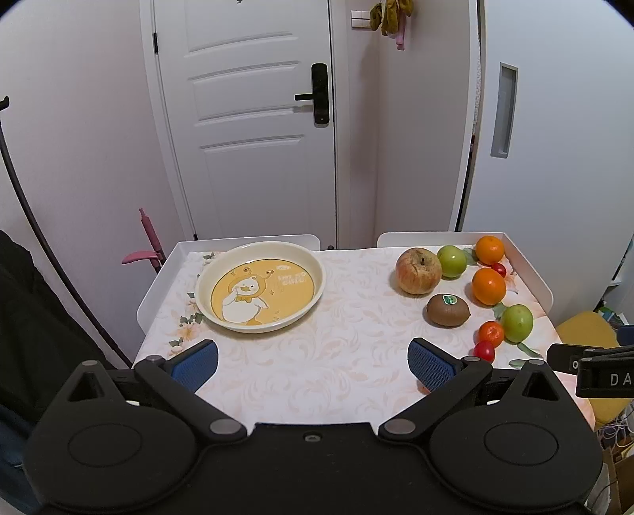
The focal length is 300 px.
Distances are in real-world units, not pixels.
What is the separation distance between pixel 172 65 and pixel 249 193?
73.8 cm

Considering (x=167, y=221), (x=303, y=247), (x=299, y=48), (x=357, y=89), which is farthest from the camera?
(x=167, y=221)

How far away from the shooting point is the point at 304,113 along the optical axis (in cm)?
113.1

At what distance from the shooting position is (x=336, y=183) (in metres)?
1.34

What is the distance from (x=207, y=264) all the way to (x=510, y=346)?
0.52 metres

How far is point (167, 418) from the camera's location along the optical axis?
2.31 inches

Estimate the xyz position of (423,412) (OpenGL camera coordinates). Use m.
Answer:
(0.028, -0.035, -0.065)

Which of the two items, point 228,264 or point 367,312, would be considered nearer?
point 367,312

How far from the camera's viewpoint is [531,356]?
0.32 meters

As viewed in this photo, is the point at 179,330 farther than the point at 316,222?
No

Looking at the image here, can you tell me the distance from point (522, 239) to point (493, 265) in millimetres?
265

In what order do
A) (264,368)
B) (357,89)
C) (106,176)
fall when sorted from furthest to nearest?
(357,89) → (106,176) → (264,368)

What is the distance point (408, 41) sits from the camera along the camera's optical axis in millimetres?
599

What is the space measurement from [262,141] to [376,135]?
1.653 feet

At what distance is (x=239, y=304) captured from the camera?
0.43 m

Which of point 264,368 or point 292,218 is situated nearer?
point 264,368

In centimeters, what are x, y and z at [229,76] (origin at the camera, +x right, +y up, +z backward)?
(-35.5, 83.4, -101.2)

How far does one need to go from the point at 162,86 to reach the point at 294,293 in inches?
47.99

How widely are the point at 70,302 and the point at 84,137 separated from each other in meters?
0.52

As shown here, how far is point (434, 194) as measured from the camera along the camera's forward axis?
652 millimetres

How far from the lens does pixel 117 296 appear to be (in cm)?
89.4

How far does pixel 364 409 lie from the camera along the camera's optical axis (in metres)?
0.30

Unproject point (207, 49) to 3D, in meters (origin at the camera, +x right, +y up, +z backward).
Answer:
(-0.449, 0.949, -0.922)
